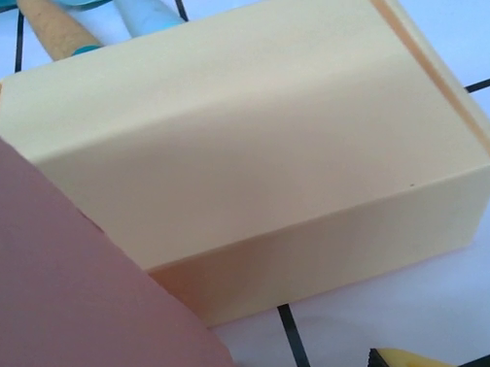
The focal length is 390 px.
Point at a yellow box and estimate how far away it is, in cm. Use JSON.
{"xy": [249, 167], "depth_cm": 10.5}
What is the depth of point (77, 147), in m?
0.118
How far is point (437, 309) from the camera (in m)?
0.121
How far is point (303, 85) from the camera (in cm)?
11.8
